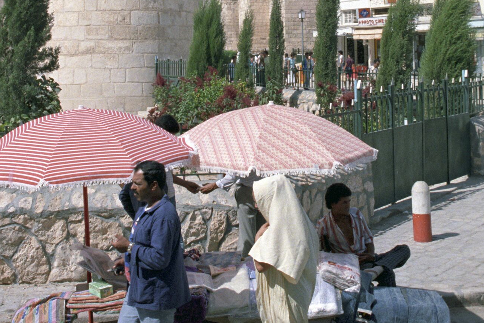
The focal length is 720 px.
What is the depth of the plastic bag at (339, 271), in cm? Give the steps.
Opposite edges: (317, 270), (360, 270)
Actual size ≈ 29.2 cm
Apparent size = 360 - 317 = 43 px
Distance = focal length · actual size / apparent size = 720 · 29.2 / 43 = 488.9 cm
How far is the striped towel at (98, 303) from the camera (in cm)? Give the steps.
Opposite edges: (67, 302), (123, 299)
Actual size ≈ 37.5 cm
Apparent size = √((123 - 67)² + (302 - 299)²) = 56 px
Distance = focal length · actual size / apparent size = 720 · 37.5 / 56 = 482.1 cm
